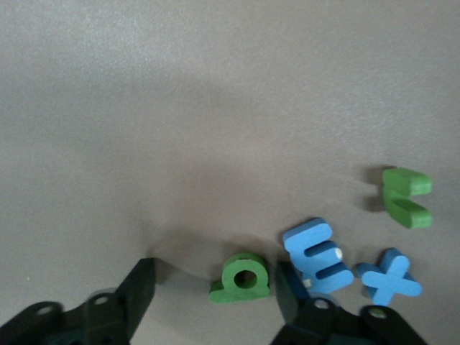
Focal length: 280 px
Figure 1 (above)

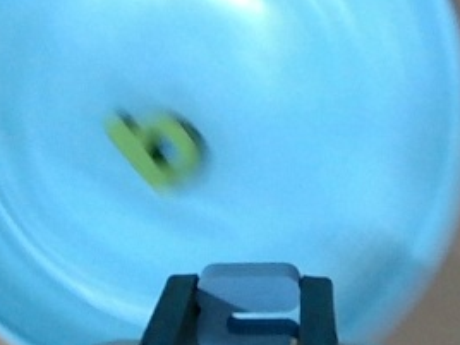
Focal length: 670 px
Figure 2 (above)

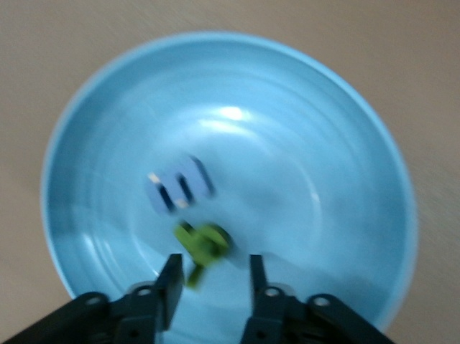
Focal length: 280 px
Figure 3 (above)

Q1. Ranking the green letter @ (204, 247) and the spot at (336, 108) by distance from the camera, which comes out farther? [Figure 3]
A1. I think the green letter @ (204, 247).

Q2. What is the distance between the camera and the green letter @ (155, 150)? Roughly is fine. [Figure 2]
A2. I'd estimate 235 millimeters.

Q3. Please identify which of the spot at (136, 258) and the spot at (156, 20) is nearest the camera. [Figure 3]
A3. The spot at (156, 20) is nearer the lens.

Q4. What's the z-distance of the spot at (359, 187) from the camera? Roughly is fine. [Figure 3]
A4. It's 140 millimeters away.

